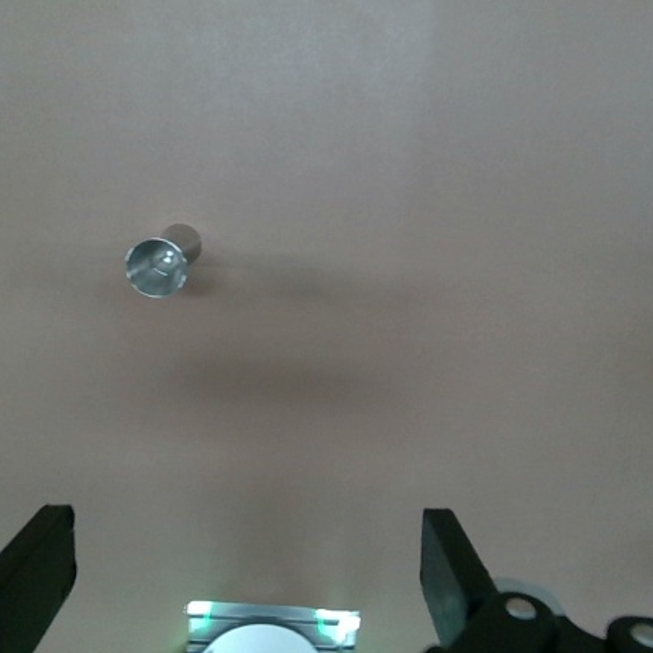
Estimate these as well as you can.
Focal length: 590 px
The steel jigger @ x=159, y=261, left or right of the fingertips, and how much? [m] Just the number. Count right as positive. -0.095
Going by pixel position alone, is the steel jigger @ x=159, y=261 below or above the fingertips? above
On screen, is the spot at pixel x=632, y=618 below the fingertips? yes
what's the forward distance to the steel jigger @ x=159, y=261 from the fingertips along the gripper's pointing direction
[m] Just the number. 0.320
